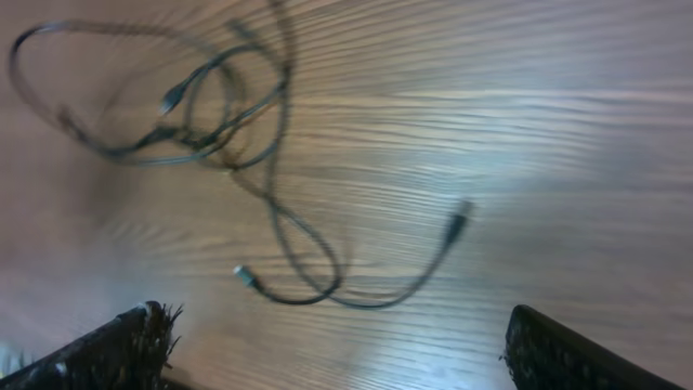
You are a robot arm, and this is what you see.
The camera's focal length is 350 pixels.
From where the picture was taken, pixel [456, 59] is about 31.0 centimeters away.
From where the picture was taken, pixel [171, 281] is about 46.7 centimeters away.
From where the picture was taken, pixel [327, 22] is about 36.0 centimeters away.
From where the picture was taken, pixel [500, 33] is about 29.5 centimeters away.
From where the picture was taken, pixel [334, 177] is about 36.3 centimeters away.
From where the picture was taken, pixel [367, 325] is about 35.4 centimeters away.
